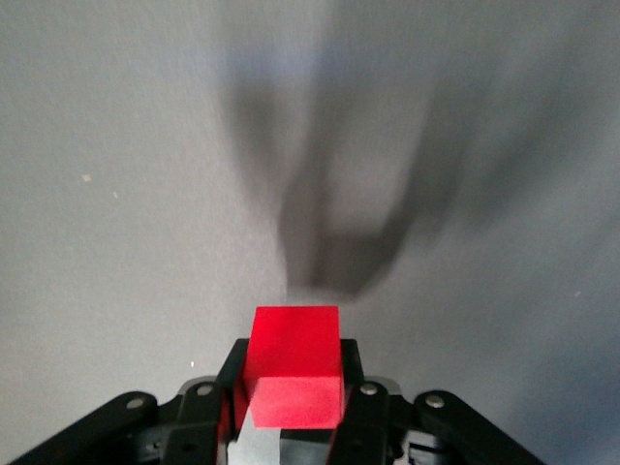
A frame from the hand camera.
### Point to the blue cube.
I can't spot any blue cube.

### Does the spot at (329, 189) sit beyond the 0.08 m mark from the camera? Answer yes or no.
Yes.

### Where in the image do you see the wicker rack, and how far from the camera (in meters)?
I don't see a wicker rack.

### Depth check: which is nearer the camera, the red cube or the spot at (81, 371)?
The red cube.

